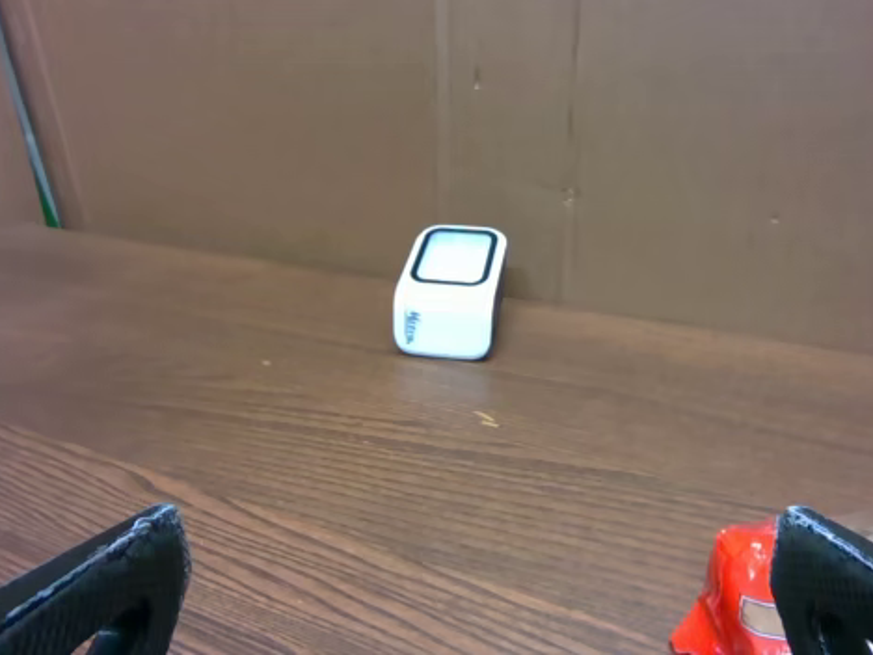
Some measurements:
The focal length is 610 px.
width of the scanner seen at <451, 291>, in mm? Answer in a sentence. A gripper closing on the scanner seen at <451, 291> needs an opening of about 94mm.
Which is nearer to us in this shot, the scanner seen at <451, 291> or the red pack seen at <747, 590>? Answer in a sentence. In this photo, of the scanner seen at <451, 291> and the red pack seen at <747, 590>, the one closer to the camera is the red pack.
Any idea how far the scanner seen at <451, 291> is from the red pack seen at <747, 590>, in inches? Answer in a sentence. Going straight from the scanner seen at <451, 291> to the red pack seen at <747, 590> covers 13.5in.
